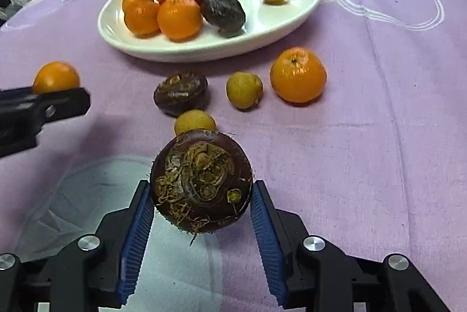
Ignoring how they appear in the image, which is bigger: the small yellow fruit at 244,87 or the orange at 296,72?
Options: the small yellow fruit | the orange
Answer: the orange
Thinking about the dark brown fruit at 202,177, would the small yellow fruit at 244,87 need to go farther away from the camera or closer to the camera to end up in the same spot?
Options: closer | farther
Answer: closer
Seen from the camera, does the dark brown fruit at 202,177 appear closer or farther than the orange at 296,72?
Options: farther | closer
Answer: closer
Which horizontal direction in the frame leads the white oval plate at 168,51 to the orange at 296,72?
Options: right | left
Answer: right
quick depth q: does the white oval plate at 168,51 need to go farther from the cam or closer to the cam to get to the dark brown fruit at 202,177?
Options: closer | farther
Answer: closer
In the camera view, which way is the small yellow fruit at 244,87 from the white oval plate at 168,51: left or right?
Options: left | right
Answer: right
In the picture, would the dark brown fruit at 202,177 be moved right or left to get to the orange at 296,72?
Options: right | left
Answer: right
From this view, does the dark brown fruit at 202,177 appear wider than 3 cm?
Options: Yes | No
Answer: Yes
